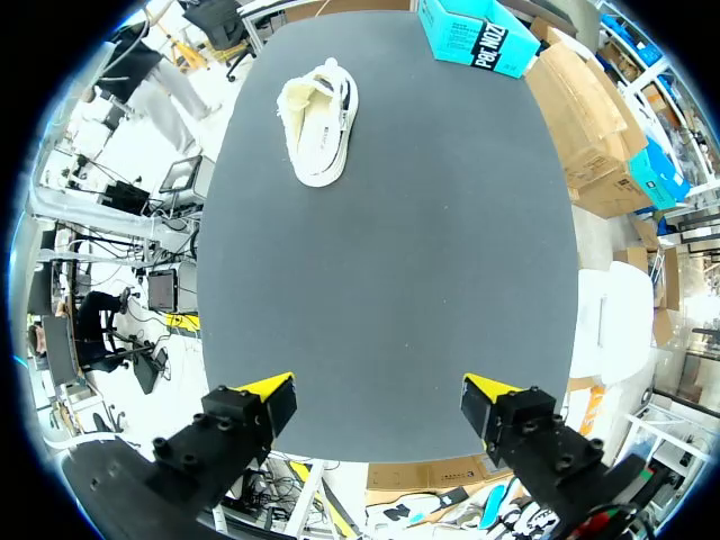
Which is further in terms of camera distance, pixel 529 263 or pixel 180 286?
pixel 180 286

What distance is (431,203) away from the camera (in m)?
0.328

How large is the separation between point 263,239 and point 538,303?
1.487ft

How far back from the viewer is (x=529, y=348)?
0.321m

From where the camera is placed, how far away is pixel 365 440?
326 mm

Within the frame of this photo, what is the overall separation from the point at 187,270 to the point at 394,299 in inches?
41.43

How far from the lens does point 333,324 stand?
32.9 centimetres

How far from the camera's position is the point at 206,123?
1.179m

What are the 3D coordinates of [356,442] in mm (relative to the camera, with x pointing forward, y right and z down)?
(326, -31, 255)

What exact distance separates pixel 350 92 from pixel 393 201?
21.7 centimetres

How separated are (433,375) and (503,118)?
49.3cm

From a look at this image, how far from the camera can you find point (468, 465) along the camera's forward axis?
74.7cm

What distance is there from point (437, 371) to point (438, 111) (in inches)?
17.40

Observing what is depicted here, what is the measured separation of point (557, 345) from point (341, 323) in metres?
0.376

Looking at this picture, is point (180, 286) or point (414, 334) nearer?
point (414, 334)

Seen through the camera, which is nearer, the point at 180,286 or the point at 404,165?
the point at 404,165

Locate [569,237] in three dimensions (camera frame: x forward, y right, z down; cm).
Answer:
(32.2, 36.1, -9.1)

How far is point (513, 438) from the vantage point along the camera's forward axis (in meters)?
0.051

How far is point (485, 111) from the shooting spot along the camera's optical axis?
329 mm

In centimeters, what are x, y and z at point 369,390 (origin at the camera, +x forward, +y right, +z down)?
(32.7, -0.8, 15.4)

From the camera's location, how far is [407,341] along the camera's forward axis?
1.070 feet
